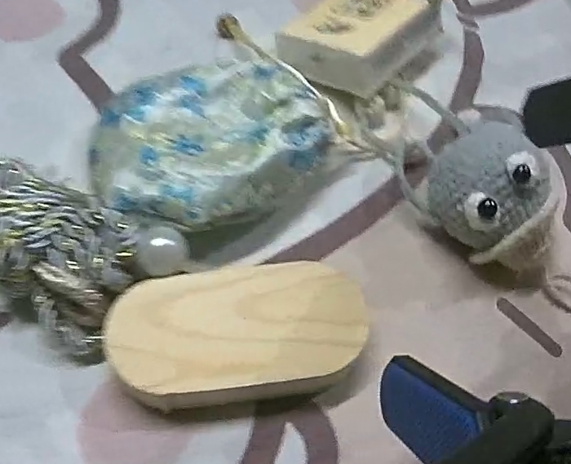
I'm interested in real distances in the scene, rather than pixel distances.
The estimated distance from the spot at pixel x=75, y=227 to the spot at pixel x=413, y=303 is 13 centimeters.
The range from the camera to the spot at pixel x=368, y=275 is 24 centimeters.
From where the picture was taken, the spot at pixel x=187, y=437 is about 20 centimeters away.
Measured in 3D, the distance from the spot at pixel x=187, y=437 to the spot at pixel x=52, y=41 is 21 centimeters.
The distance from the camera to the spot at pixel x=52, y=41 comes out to 29 centimeters.
